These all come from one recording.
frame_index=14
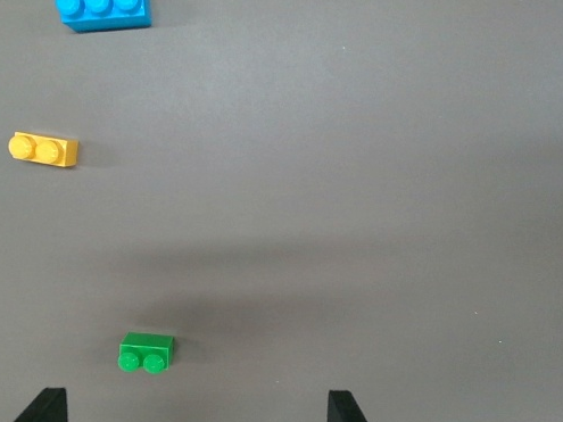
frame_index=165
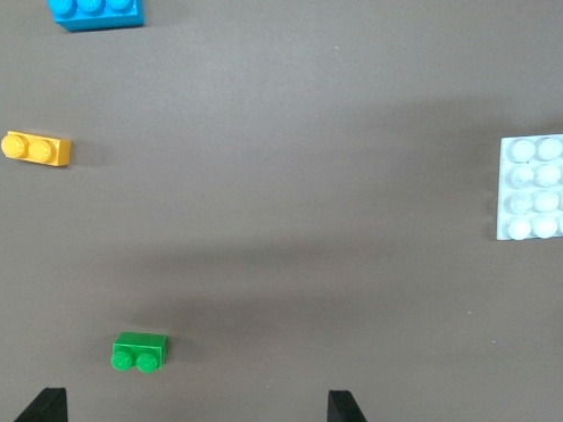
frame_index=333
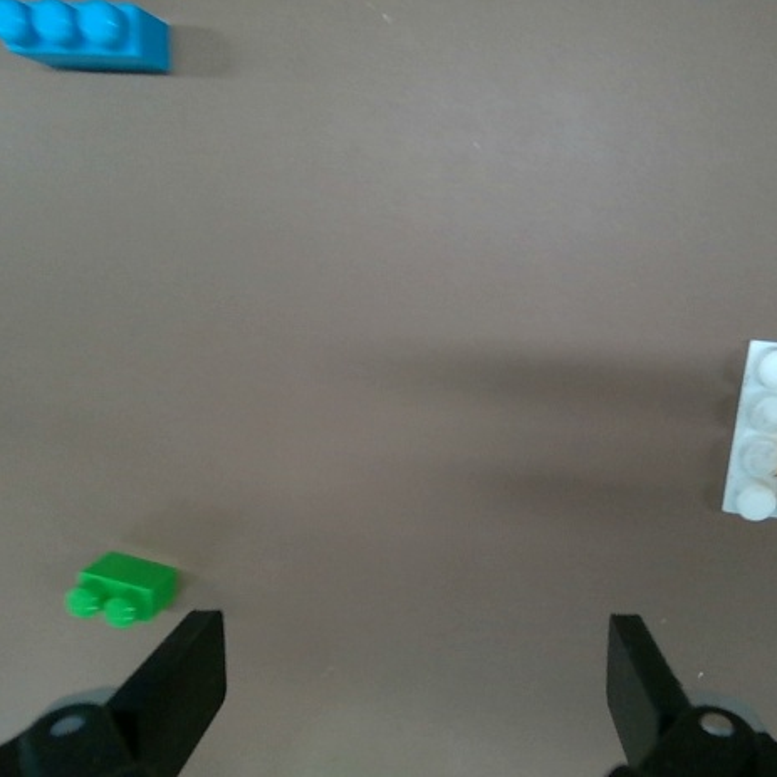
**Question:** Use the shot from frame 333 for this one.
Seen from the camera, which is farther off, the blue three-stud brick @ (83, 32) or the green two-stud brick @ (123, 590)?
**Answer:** the green two-stud brick

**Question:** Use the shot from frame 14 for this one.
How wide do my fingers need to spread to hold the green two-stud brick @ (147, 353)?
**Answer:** About 69 mm, judging by the image.

